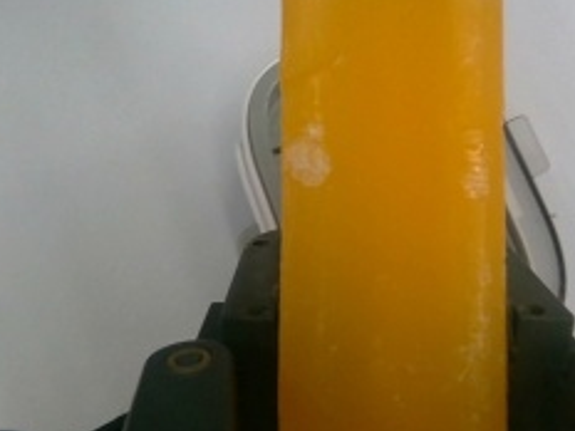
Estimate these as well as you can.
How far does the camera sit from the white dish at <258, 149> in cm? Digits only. 17.7
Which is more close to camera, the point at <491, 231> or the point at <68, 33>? point at <491, 231>
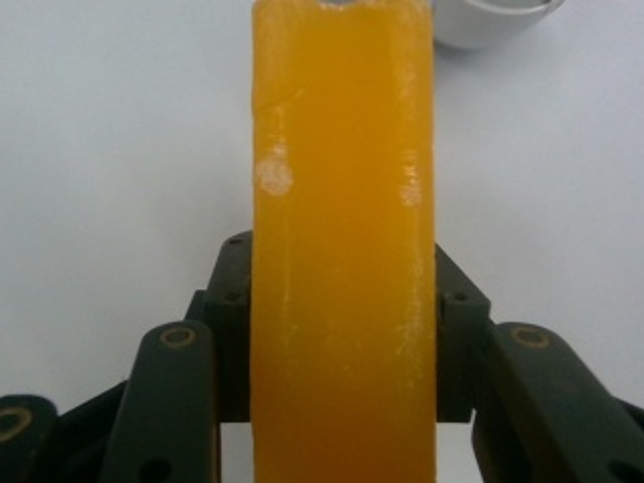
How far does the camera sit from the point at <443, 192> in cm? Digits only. 21.0
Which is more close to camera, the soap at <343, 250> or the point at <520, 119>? soap at <343, 250>
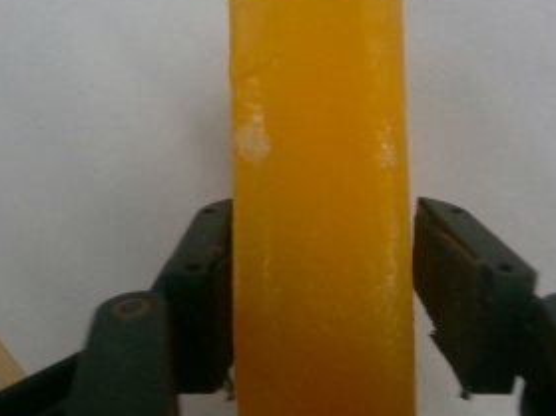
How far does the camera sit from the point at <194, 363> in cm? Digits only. 7.7
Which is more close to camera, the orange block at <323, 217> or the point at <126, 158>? orange block at <323, 217>
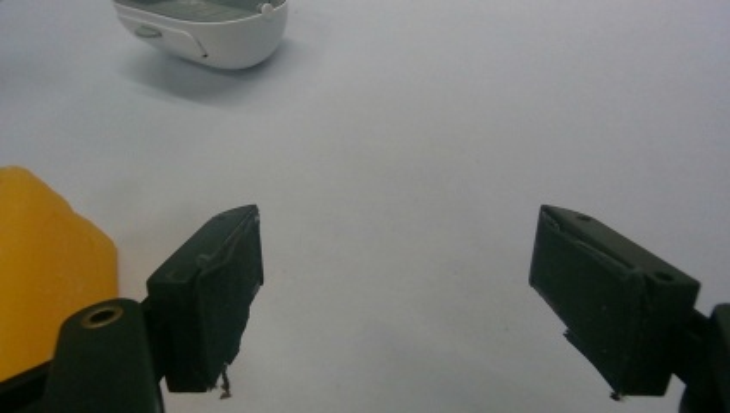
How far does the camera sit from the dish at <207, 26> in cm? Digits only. 24.5
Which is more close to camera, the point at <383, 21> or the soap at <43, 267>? soap at <43, 267>
